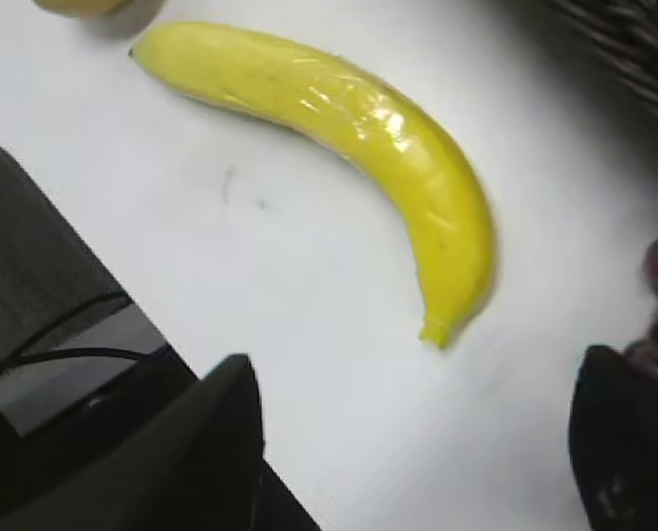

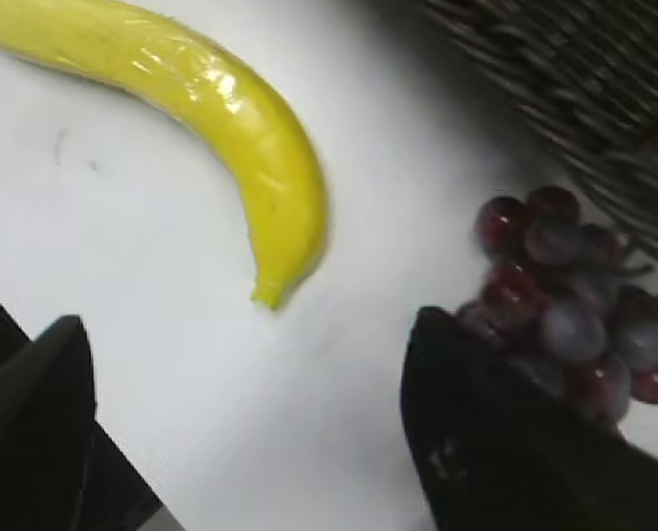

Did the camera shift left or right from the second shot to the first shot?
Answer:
left
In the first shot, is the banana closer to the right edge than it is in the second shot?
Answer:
yes
